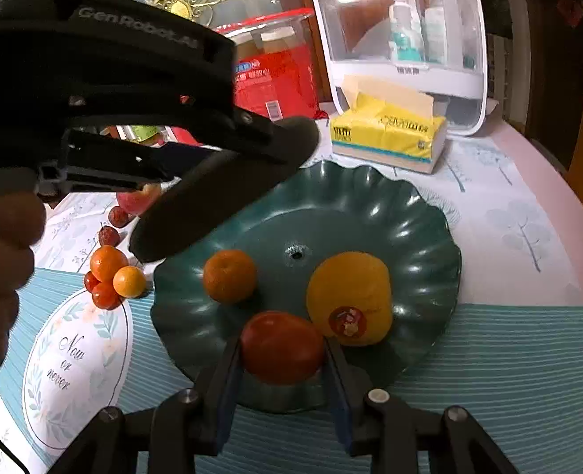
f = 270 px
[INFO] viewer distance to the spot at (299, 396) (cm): 12.2
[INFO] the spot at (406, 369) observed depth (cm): 11.7
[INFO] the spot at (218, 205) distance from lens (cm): 11.6
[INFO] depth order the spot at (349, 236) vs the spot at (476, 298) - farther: spot at (349, 236)
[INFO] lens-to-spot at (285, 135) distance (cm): 12.3
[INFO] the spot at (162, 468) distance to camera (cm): 3.9
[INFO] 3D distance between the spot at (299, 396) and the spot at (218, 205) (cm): 10.2
